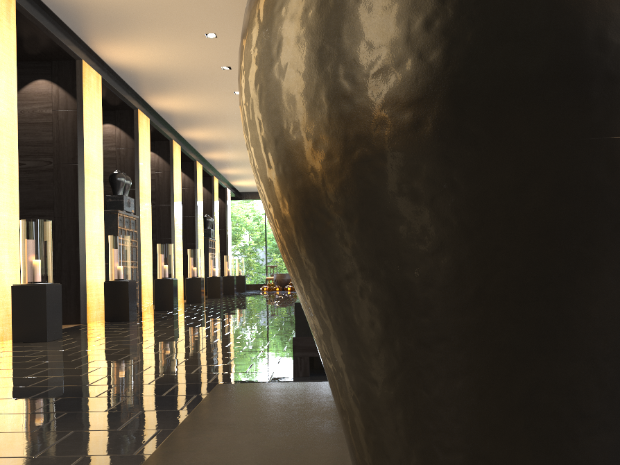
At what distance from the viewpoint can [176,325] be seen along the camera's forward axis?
351 inches

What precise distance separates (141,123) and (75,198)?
3.83m

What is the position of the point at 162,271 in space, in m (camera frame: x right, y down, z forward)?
(-3.08, 0.81, 12.88)

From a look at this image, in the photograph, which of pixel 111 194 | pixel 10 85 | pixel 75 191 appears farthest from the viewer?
pixel 111 194

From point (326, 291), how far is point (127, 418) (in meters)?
3.08

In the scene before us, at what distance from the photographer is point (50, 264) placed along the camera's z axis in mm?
7182

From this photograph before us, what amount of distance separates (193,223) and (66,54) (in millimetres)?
9238

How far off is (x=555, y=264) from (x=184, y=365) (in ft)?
16.1

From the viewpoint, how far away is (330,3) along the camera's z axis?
240 mm

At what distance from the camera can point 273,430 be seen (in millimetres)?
785

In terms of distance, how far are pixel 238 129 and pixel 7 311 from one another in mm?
9354

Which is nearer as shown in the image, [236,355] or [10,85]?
[236,355]

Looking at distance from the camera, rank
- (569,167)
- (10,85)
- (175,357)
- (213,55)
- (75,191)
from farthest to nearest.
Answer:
(213,55), (75,191), (10,85), (175,357), (569,167)

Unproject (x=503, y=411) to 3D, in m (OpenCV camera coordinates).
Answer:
(0.08, 0.07, 0.24)

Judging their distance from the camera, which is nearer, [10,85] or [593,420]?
[593,420]

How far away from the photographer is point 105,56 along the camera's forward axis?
1044 centimetres

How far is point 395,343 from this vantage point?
26cm

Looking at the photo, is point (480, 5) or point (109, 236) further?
point (109, 236)

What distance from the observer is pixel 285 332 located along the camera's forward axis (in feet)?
24.2

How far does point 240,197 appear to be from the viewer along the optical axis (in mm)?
27613

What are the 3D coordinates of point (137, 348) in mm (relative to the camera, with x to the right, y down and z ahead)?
(-1717, 1158, 6092)

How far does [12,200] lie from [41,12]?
2783mm

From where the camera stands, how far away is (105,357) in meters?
5.51
